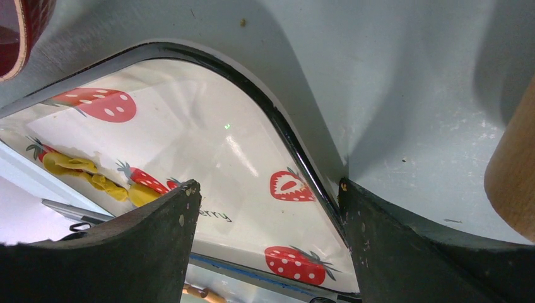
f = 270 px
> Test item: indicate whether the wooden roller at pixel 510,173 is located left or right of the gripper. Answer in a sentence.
In the photo, the wooden roller at pixel 510,173 is found to the right of the gripper.
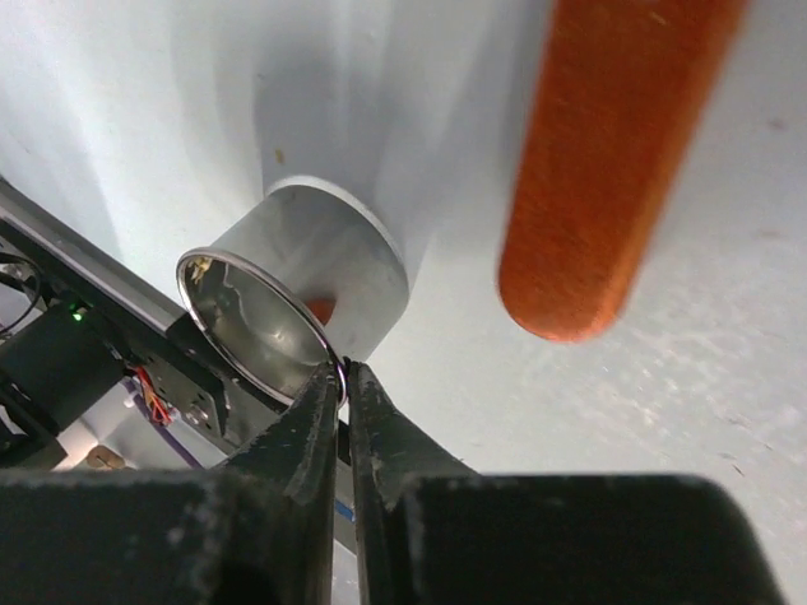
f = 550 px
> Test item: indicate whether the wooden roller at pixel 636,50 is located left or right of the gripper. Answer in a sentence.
In the photo, the wooden roller at pixel 636,50 is found to the right of the gripper.
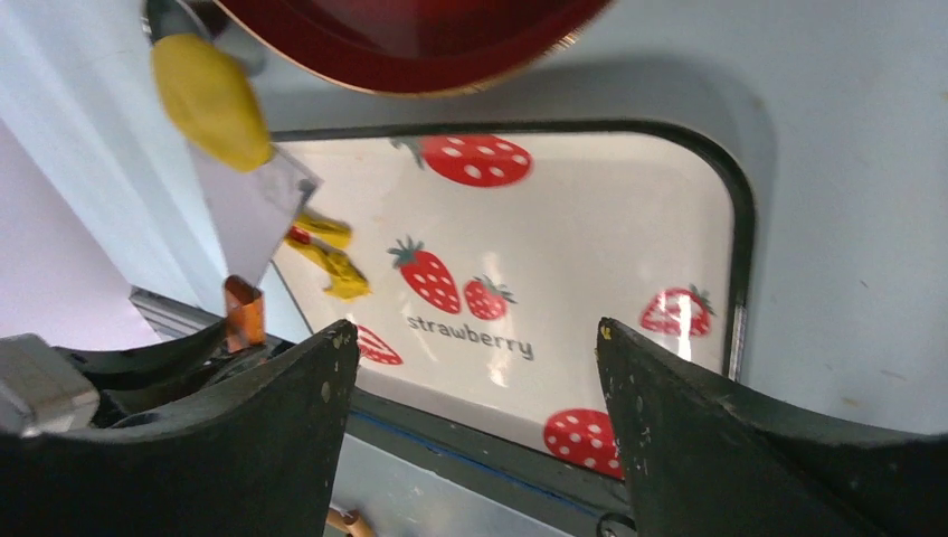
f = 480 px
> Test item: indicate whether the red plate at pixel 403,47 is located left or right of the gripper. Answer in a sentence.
In the photo, the red plate at pixel 403,47 is found to the left of the gripper.
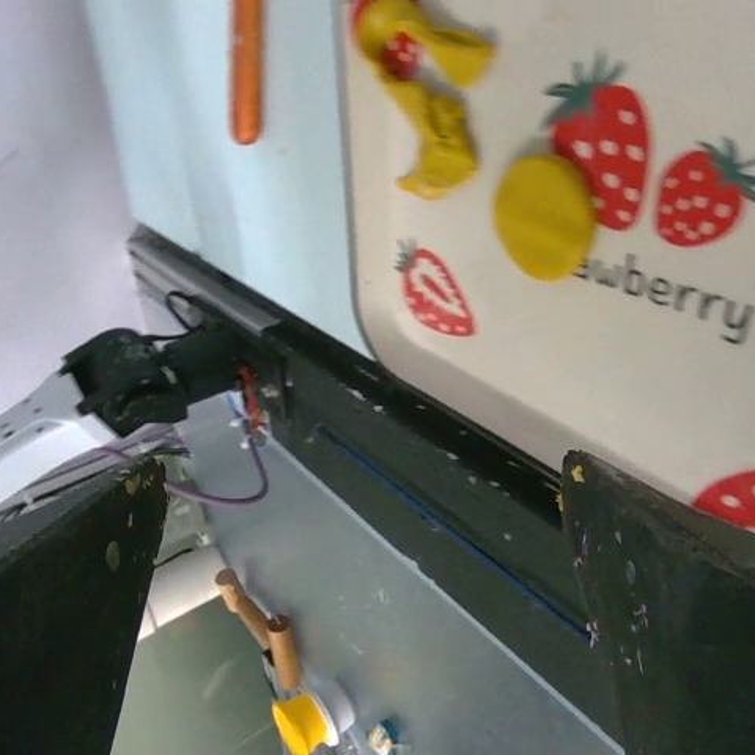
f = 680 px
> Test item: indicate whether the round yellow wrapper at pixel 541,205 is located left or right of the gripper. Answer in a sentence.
In the photo, the round yellow wrapper at pixel 541,205 is found to the right of the gripper.
